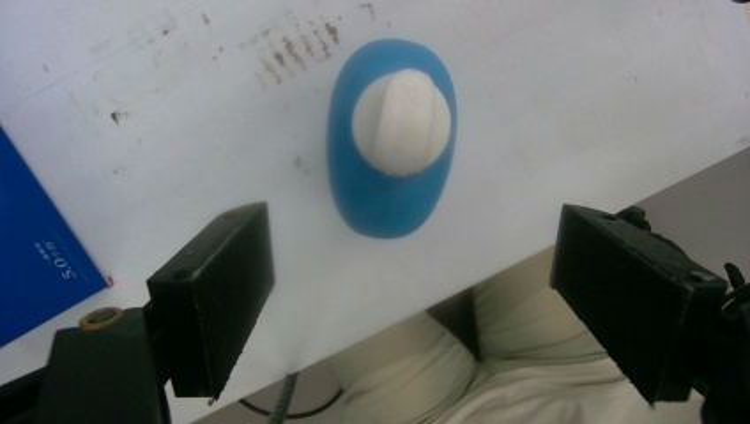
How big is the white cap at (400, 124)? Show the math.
Actual size ≈ 3.3 cm
Opposite edges: (378, 78), (423, 169)
Apparent size = sqrt((423 - 378)^2 + (169 - 78)^2) = 102 px
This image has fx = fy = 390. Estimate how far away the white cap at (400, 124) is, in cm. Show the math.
Distance from the camera = focal length * actual size / apparent size = 390 * 3.3 / 102 = 12.6 cm
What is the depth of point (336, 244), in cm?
32.2
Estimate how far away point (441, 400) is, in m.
0.490
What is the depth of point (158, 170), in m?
0.304
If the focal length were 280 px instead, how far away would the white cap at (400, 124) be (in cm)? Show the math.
Distance from the camera = focal length * actual size / apparent size = 280 * 3.3 / 102 = 9.1 cm
